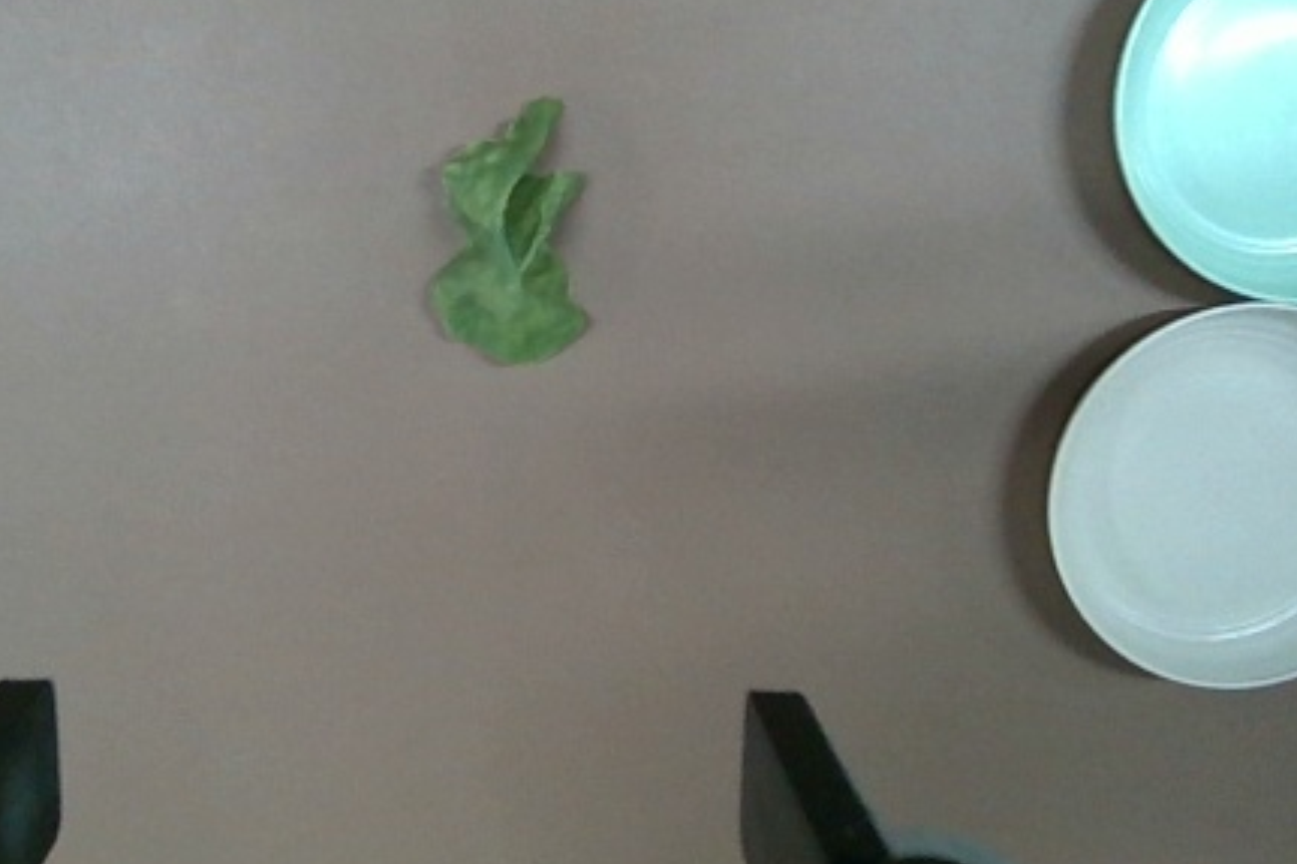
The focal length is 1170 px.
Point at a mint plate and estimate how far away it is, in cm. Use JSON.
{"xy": [1280, 91], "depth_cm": 57.0}
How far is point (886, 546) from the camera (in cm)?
60.1
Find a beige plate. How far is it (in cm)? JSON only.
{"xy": [1241, 498], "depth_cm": 59.4}
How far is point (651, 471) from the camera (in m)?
0.595
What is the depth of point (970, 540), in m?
0.601
